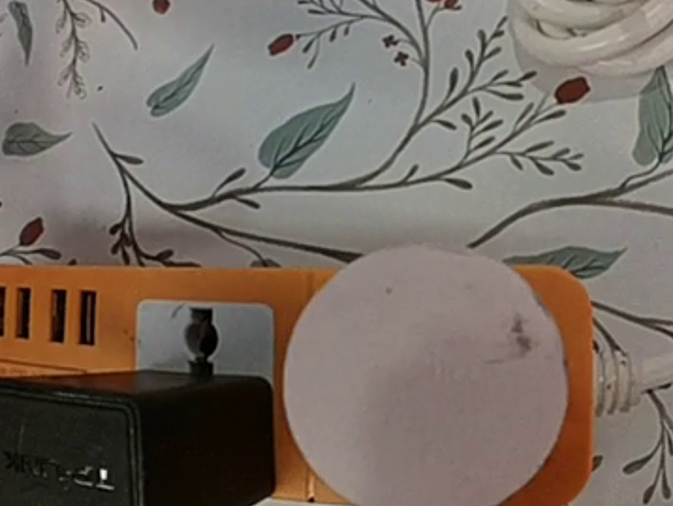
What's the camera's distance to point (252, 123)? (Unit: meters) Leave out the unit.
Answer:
0.177
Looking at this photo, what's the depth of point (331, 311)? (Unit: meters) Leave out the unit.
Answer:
0.078
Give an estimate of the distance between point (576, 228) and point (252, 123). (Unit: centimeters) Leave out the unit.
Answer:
9.2
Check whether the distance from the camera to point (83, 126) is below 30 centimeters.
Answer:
yes
